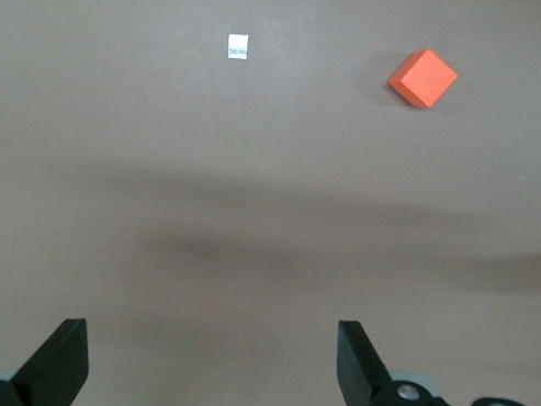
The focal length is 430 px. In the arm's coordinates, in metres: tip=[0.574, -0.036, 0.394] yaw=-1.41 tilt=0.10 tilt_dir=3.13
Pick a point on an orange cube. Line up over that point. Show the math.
Orange cube: at (424, 77)
Going straight down, the gripper lands at: (238, 160)
Error right in the image ≈ 0.220 m
Error up in the image ≈ 0.102 m
Image right, in the arm's axes = (cos(yaw), sin(yaw)) = (cos(-1.41), sin(-1.41)) = (0.160, -0.987)
Image up, in the arm's axes = (-sin(yaw), cos(yaw)) = (0.987, 0.160)
Move = error right × image right + error up × image up = 0.220 × (0.160, -0.987) + 0.102 × (0.987, 0.160) = (0.136, -0.201) m
Goal = tip + move = (0.574, -0.036) + (0.136, -0.201) = (0.710, -0.237) m
Distance to move = √(0.136² + (-0.201)²) = 0.243 m
Lined up before the move (within 0.02 m)? 0.243 ≥ 0.02, so no
